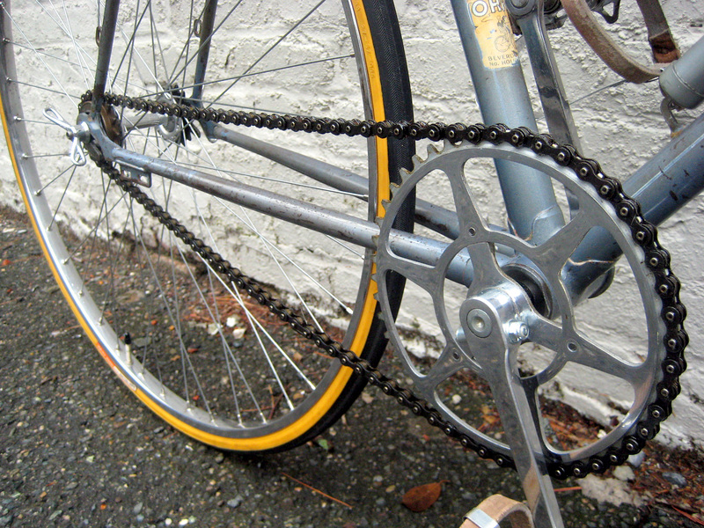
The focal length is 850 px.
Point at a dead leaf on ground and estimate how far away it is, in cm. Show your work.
Position in the image: (422, 496)
Edges: (404, 505), (449, 480)
Size in the image = √((449 - 404)² + (505 - 480)²) = 51 px
True size ≈ 4.4 cm
Depth = focal length × true size / size in the image = 850 × 4.4 / 51 = 73.3 cm
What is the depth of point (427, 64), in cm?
81.4
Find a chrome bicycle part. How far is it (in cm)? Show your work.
Position in the image: (518, 312)
Edges: (418, 159), (627, 450)
Size in the image = √((627 - 418)² + (450 - 159)²) = 358 px
True size ≈ 21.6 cm
Depth = focal length × true size / size in the image = 850 × 21.6 / 358 = 51.3 cm
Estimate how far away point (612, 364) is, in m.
0.488
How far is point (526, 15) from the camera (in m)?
0.514
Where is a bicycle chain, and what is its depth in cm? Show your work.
Position in the image: (456, 135)
Edges: (82, 100), (685, 364)
Size in the image = √((685 - 82)² + (364 - 100)²) = 658 px
True size ≈ 39.6 cm
Depth = focal length × true size / size in the image = 850 × 39.6 / 658 = 51.2 cm
